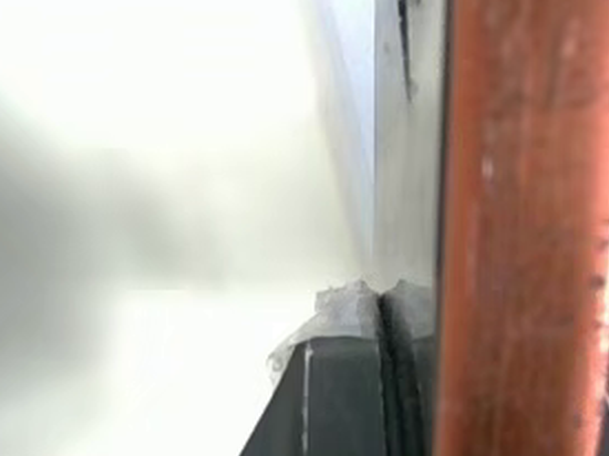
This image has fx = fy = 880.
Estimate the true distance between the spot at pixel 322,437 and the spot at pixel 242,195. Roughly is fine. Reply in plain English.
The estimated distance from the spot at pixel 242,195 to the spot at pixel 322,437 is 136 millimetres.
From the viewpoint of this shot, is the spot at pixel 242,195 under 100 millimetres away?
No.
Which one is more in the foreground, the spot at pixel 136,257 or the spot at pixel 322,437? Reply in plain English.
Comparing the spot at pixel 136,257 with the spot at pixel 322,437, the nearer to the camera is the spot at pixel 322,437.
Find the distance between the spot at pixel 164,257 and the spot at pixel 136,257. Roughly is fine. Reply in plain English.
A string stretched from the spot at pixel 164,257 to the spot at pixel 136,257 would measure 8 millimetres.
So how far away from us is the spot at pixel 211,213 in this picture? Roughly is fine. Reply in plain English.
Along the camera's viewing axis, the spot at pixel 211,213 is 191 millimetres out.
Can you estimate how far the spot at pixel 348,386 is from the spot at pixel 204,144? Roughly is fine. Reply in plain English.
The distance from the spot at pixel 204,144 to the spot at pixel 348,386 is 125 millimetres.
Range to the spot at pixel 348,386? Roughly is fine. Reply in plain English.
The depth at the spot at pixel 348,386 is 72 millimetres.
